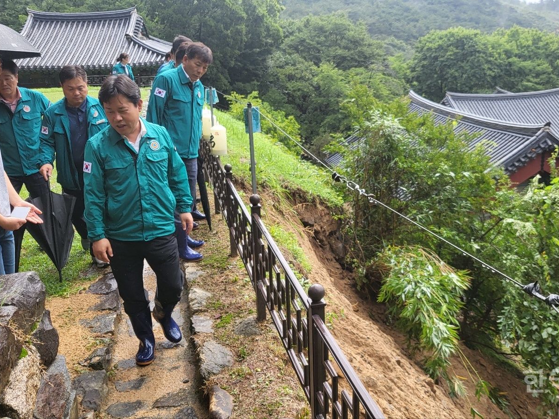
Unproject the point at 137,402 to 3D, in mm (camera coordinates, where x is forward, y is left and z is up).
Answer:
(3279, 956, -1308)

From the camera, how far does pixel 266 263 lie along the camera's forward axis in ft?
12.1

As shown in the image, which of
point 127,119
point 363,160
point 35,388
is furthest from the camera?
point 363,160

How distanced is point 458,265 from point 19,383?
6635 mm

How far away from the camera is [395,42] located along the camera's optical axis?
57835 mm

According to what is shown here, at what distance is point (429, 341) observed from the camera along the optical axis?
514cm

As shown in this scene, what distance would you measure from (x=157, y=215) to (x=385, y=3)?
79447 millimetres

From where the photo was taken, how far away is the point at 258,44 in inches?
1038

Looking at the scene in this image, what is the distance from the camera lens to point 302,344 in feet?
9.96

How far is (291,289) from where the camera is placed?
3141 millimetres

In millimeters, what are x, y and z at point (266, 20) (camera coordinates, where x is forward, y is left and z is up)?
(26471, 727, 10540)

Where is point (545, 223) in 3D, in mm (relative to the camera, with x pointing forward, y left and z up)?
(6794, -3974, -216)

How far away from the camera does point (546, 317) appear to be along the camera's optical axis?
6.16m

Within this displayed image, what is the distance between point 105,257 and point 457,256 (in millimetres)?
5818

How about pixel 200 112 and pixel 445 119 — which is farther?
pixel 445 119

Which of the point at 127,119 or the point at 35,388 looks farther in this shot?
the point at 127,119

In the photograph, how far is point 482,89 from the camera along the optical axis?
32.9 m

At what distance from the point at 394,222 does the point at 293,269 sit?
8.31ft

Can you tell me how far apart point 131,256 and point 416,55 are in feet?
116

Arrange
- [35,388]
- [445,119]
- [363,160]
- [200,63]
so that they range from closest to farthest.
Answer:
[35,388]
[200,63]
[363,160]
[445,119]

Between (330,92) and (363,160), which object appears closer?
(363,160)

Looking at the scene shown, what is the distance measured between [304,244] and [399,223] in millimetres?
1534

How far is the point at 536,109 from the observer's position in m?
27.2
